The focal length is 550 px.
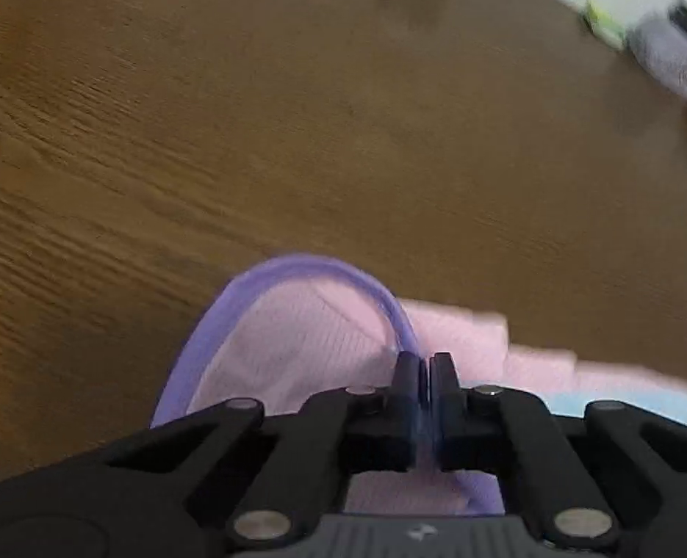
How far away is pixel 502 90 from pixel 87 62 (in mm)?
268

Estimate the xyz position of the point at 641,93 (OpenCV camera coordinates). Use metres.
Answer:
(0.308, -0.193, 0.494)

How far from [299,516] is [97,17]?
0.271 m

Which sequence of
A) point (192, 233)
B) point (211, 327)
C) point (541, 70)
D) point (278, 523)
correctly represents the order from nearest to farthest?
point (278, 523) < point (211, 327) < point (192, 233) < point (541, 70)

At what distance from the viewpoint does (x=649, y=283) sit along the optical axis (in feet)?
0.942

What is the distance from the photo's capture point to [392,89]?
0.990 ft

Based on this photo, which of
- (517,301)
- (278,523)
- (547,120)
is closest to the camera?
(278,523)

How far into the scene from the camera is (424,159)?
0.892 feet

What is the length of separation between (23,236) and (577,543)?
182 millimetres

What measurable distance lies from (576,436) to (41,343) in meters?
0.147

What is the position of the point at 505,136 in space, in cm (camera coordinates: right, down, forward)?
(9.8, -8.7, 31.9)

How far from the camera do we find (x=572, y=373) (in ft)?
0.712

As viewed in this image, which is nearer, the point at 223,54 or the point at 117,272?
the point at 117,272

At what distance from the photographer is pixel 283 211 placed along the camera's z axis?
0.712 feet

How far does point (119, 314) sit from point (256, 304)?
0.045 m

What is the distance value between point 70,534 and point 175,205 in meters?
0.154

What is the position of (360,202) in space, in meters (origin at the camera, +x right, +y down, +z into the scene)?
(0.007, -0.033, 0.236)

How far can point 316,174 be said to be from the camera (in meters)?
0.236

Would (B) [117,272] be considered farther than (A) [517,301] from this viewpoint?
No

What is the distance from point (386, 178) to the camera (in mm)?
253

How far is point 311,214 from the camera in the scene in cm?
22.2

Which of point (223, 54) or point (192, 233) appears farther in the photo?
point (223, 54)

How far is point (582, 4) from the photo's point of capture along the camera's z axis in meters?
0.602
